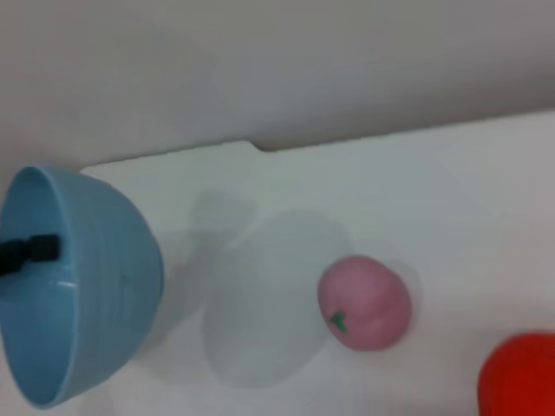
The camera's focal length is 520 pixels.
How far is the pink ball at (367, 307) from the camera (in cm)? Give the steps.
Real size ≈ 6.2 cm
Edges: (337, 262), (392, 344)
Size in the image = √((392 - 337)² + (344 - 262)²) = 99 px
Depth = focal length · real size / size in the image = 520 · 6.2 / 99 = 32.6 cm
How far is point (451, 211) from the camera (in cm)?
37.4
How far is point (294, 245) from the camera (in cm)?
45.3
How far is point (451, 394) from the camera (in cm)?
30.6
